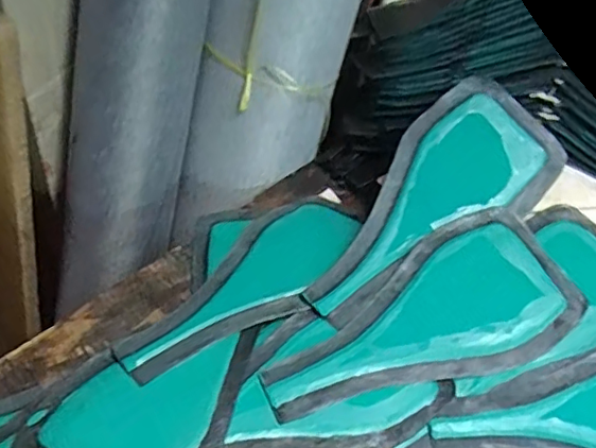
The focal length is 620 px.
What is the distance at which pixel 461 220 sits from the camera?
451mm

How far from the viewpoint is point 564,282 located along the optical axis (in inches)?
16.64

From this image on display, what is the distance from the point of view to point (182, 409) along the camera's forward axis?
36.1 cm

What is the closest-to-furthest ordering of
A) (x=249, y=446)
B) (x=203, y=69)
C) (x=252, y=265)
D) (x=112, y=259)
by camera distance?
(x=249, y=446) < (x=252, y=265) < (x=203, y=69) < (x=112, y=259)

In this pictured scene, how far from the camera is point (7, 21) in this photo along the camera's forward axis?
48.3 cm

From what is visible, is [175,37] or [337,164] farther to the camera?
[337,164]

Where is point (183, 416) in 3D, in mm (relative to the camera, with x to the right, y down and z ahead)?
(-65, 110, 357)

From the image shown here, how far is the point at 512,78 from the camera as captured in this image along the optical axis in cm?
47.1

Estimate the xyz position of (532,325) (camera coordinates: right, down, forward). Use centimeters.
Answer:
(15.5, 6.7, 40.9)

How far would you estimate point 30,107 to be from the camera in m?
0.547

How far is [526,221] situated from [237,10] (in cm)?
27.4

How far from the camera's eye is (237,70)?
50.6cm

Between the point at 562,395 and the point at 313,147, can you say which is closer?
the point at 562,395

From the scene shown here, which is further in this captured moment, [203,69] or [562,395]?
[203,69]

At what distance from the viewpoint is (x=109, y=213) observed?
54.9 centimetres

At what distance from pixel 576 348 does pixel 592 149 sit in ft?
0.538

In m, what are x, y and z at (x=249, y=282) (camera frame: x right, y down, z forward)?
(-0.034, 0.042, 0.442)

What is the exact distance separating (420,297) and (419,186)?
8.6cm

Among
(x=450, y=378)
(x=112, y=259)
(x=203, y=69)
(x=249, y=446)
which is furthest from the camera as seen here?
(x=112, y=259)

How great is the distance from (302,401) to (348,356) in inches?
1.71

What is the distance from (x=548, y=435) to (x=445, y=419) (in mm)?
63

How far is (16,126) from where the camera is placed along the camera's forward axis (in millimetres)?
534

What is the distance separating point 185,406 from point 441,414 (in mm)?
158
